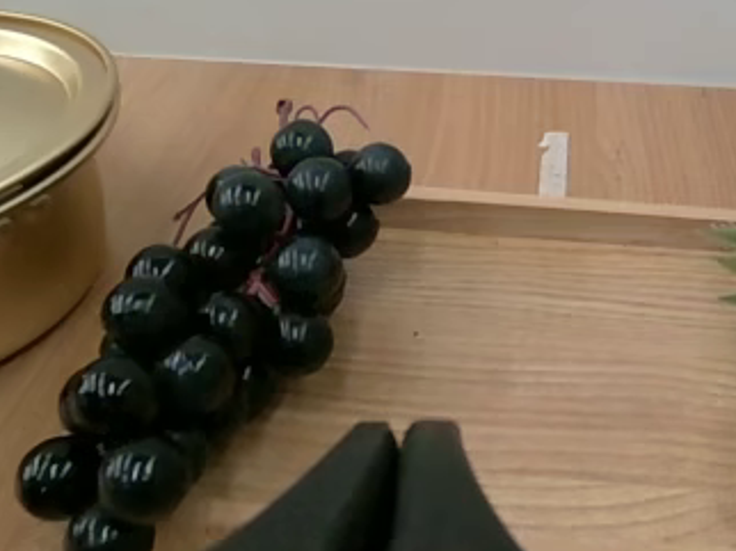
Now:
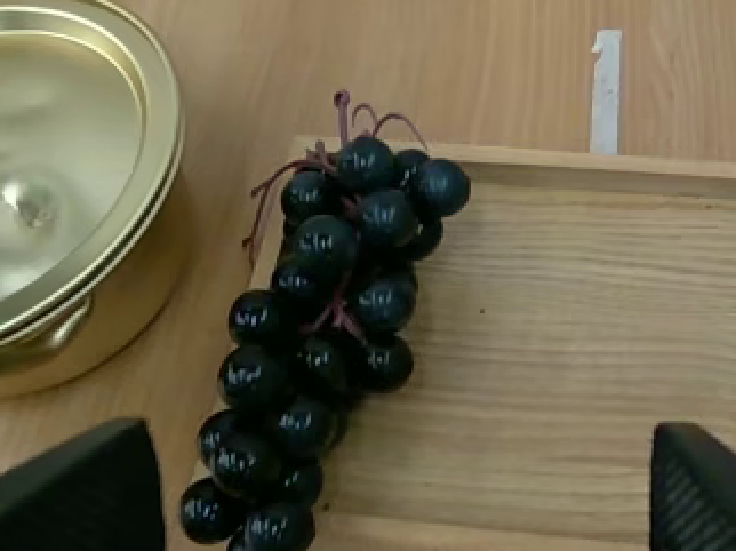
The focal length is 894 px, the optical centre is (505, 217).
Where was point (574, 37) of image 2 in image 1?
[522, 136]
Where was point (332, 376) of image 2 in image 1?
[236, 338]
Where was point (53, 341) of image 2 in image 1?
out of view
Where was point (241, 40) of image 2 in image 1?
[186, 127]
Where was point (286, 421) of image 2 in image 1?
[175, 360]
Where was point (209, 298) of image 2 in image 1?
hidden
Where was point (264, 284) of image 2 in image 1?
hidden
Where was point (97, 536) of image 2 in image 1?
on the gripper
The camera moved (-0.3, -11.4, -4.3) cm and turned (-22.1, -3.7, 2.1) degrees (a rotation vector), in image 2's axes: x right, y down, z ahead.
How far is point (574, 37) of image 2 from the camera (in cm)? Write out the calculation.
Same point in image 1: (522, 136)
Lens distortion: small
With the camera's turn undone = (522, 136) rotated by (22.1, 3.7, -2.1) degrees = (576, -247)
Parallax in y = -247 − 37 = -284 px
Pixels from centre = -247 − 217 = -464 px
Depth = (focal length × move down − pixels from centre × move ahead) / parallax = (894 × (-11.4) − (-464) × (-4.3)) / (-284) = (-10191.6 − 1995.2) / (-284) = -12186.8 / (-284) = 42.9 cm
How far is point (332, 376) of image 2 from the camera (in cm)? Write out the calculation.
Same point in image 1: (236, 338)
Lens distortion: small
With the camera's turn undone = (236, 338) rotated by (22.1, 3.7, -2.1) degrees = (292, -3)
Parallax in y = -3 − 376 = -379 px
Pixels from centre = -3 − 217 = -220 px
Depth = (focal length × move down − pixels from centre × move ahead) / parallax = (894 × (-11.4) − (-220) × (-4.3)) / (-379) = (-10191.6 − 946) / (-379) = -11137.6 / (-379) = 29.4 cm
